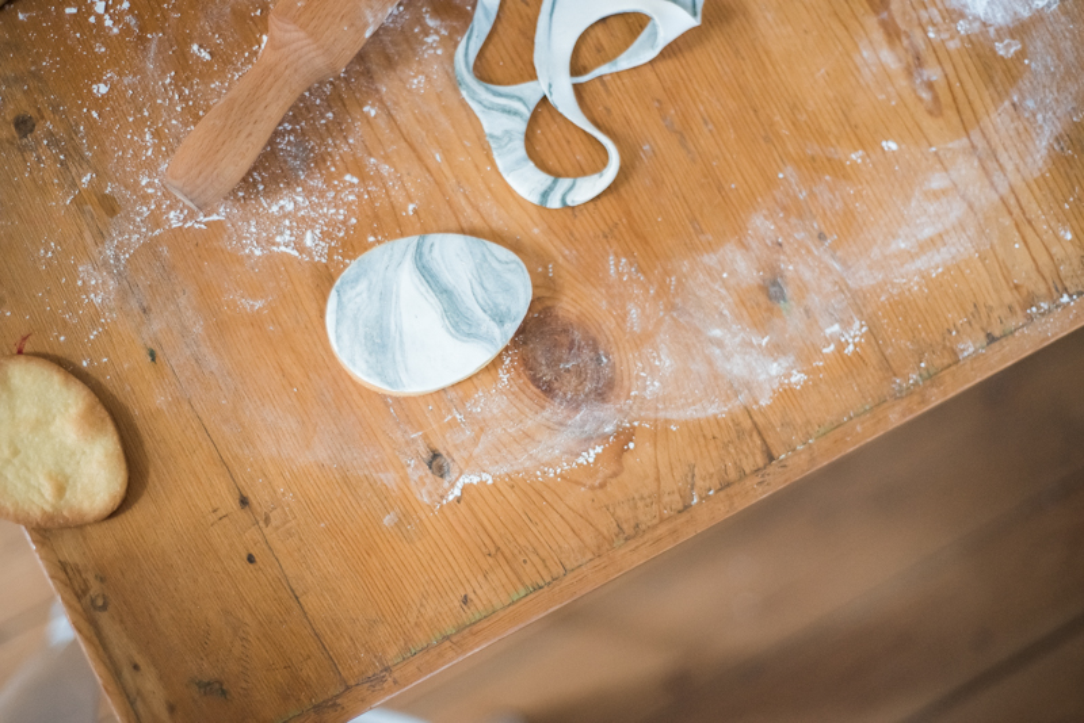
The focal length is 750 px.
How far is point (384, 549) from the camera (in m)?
0.30
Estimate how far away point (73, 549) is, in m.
0.30
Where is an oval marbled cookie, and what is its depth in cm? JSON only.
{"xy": [427, 312], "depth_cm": 30.0}
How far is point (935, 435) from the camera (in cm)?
41.9
